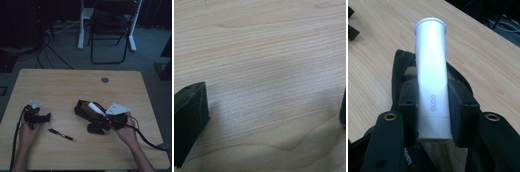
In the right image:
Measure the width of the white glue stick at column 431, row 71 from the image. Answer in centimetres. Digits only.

2.0

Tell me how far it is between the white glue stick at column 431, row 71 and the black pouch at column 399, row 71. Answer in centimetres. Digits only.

8.6

